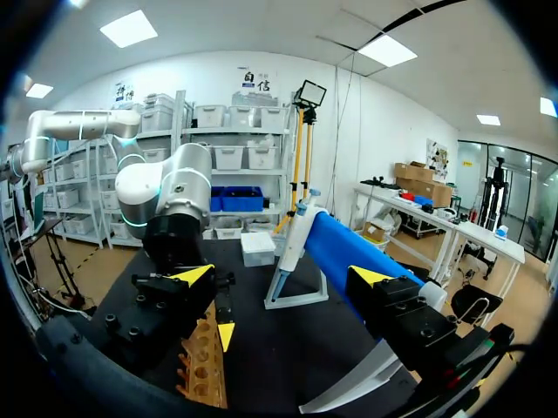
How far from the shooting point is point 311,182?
256.1 cm

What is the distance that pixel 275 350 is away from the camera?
0.277 m

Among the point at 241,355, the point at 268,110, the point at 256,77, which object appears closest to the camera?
the point at 241,355

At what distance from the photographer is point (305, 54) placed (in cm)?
193.8

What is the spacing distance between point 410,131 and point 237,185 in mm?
3363

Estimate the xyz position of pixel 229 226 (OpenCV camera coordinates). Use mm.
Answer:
(-635, 278, 2127)

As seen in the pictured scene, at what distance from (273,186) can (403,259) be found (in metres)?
1.977

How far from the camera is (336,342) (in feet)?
0.956

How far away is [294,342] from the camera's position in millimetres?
298

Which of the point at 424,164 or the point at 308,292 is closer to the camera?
the point at 308,292

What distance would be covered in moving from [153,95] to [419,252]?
3863 mm

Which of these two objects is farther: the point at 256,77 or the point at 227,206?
the point at 256,77

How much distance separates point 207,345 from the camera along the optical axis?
0.200 m

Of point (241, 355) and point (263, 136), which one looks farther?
point (263, 136)

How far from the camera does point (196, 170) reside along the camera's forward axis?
29.8cm

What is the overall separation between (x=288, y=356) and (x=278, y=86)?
103.13 inches

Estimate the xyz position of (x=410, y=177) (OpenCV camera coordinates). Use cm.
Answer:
(216.4, -44.8, 256.4)

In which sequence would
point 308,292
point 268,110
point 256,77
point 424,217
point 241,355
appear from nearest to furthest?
1. point 241,355
2. point 308,292
3. point 424,217
4. point 268,110
5. point 256,77

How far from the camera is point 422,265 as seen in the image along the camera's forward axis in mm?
1722

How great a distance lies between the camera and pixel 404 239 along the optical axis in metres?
2.471

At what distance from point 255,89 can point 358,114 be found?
1616 millimetres

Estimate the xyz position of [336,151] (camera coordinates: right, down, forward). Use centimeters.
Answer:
(78.7, -76.5, 252.7)

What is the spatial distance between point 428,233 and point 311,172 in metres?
2.486
